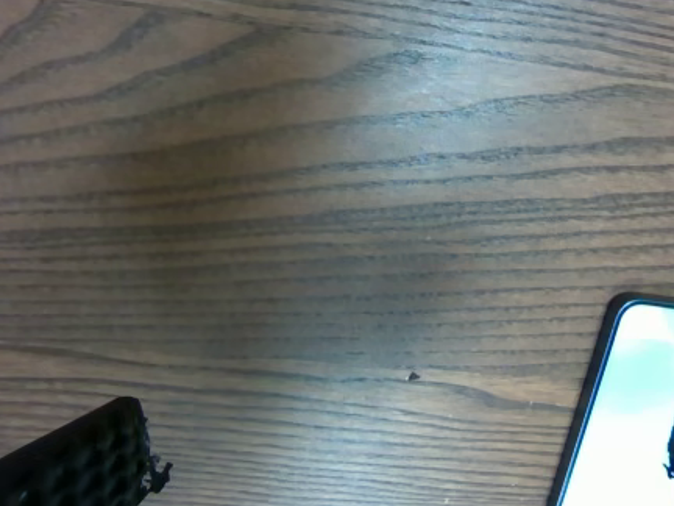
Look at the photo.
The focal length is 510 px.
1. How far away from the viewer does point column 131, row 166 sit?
183 mm
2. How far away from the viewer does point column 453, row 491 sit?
222 mm
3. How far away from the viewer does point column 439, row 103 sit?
175 mm
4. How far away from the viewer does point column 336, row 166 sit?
181 mm
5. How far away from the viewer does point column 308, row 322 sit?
199 mm
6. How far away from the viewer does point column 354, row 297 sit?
196 mm
